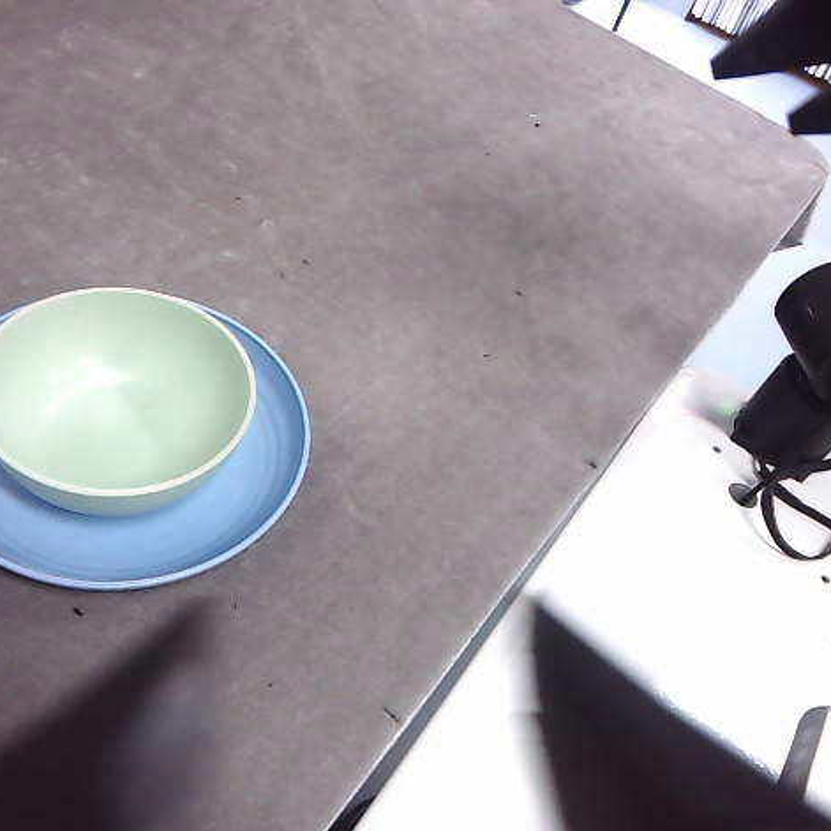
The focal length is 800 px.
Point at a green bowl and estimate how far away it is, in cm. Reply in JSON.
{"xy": [112, 396], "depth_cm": 46.2}
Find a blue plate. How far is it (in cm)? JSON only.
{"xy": [52, 546], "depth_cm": 39.9}
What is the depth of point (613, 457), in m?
0.527
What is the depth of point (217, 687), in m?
0.374
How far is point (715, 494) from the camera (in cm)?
52.3
